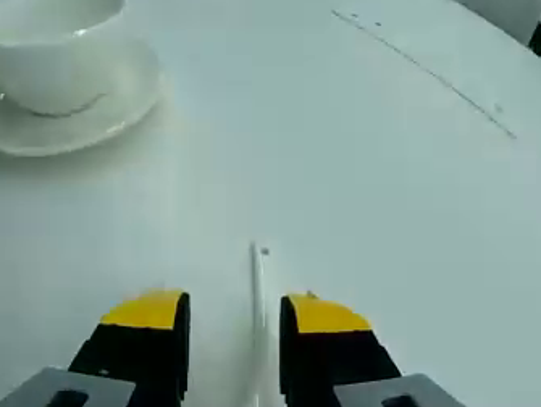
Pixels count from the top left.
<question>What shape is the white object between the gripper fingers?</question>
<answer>It is long, thin and nearly straight.</answer>
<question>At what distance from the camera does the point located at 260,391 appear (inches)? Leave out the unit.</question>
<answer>5.0</answer>
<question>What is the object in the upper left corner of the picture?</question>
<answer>It is a white cup sitting on a saucer.</answer>
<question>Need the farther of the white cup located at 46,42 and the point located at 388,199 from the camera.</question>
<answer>point located at 388,199</answer>
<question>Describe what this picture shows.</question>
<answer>A gripper with yellow-tipped black fingers is over a pale tabletop, with a thin white object between the fingers and a white cup on a saucer to the upper left.</answer>
